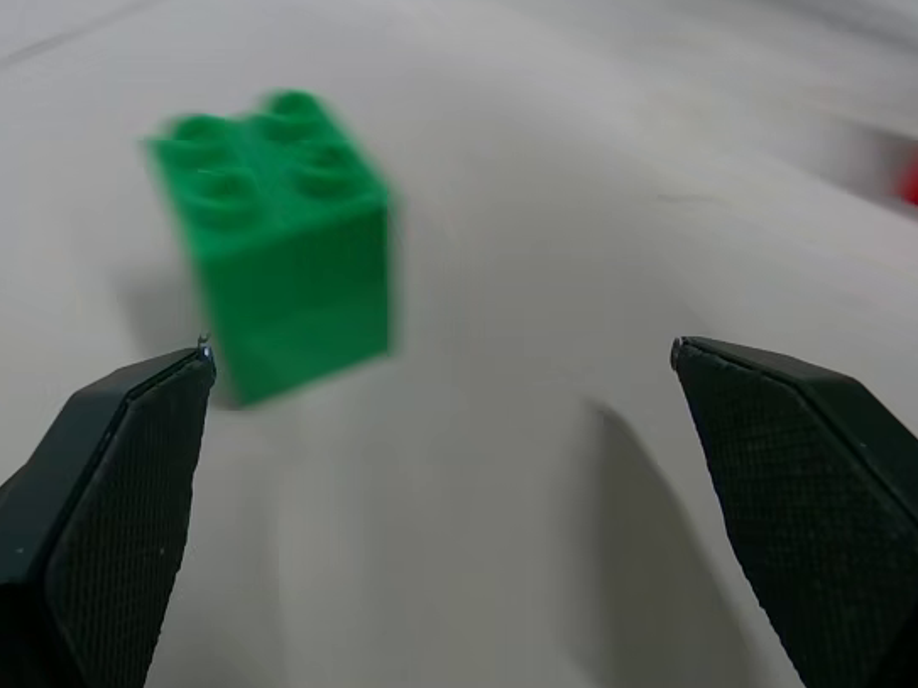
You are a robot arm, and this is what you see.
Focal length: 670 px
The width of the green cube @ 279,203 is 3.0 cm.
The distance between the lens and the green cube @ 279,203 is 10.0 cm.
